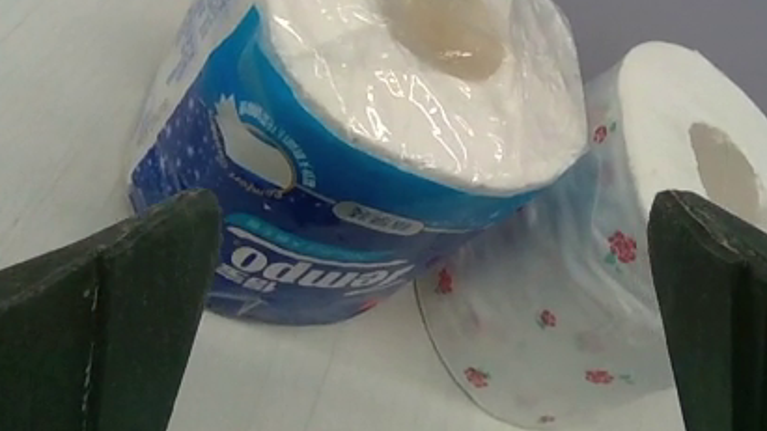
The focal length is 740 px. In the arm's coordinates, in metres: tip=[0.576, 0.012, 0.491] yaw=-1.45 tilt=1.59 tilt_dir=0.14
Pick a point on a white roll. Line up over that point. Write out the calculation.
White roll: pixel (540, 314)
Where the gripper would land: (222, 389)
Offset right in the image: about 0.077 m
Offset up in the image: about 0.022 m
Image right, in the arm's axes = (cos(yaw), sin(yaw)) = (cos(-1.45), sin(-1.45)) = (0.121, -0.993)
Image up, in the arm's axes = (-sin(yaw), cos(yaw)) = (0.993, 0.121)
Move = offset right * image right + offset up * image up = 0.077 * (0.121, -0.993) + 0.022 * (0.993, 0.121) = (0.031, -0.074) m
Target = tip + move = (0.576, 0.012) + (0.031, -0.074) = (0.607, -0.062) m
Distance to move = sqrt(0.031^2 + (-0.074)^2) = 0.080 m
Lined up before the move (within 0.02 m)? 0.080 >= 0.02, so no
